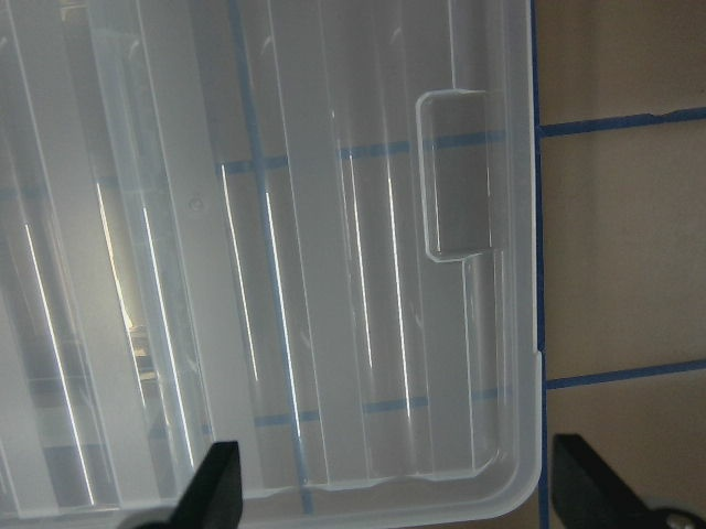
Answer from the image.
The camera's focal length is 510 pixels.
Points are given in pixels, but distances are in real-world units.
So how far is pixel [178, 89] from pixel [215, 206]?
About 9.9 centimeters apart.
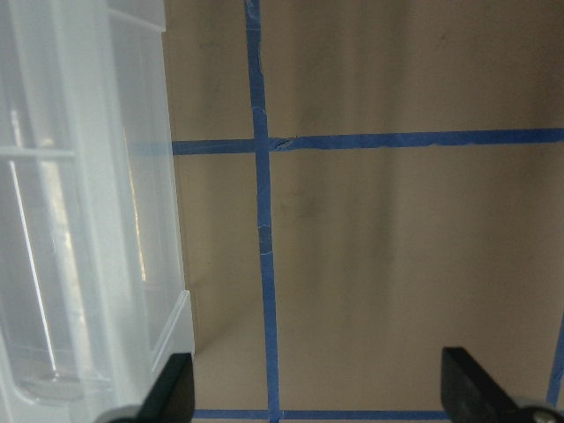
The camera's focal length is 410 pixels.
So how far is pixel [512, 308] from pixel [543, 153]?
About 12.4 centimeters apart.
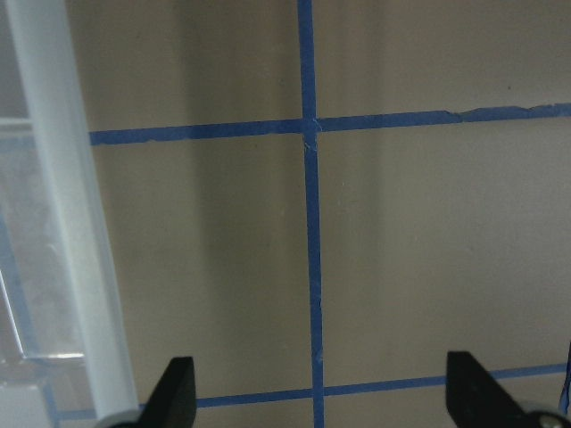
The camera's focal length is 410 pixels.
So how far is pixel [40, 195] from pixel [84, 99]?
About 8.1 centimeters apart.
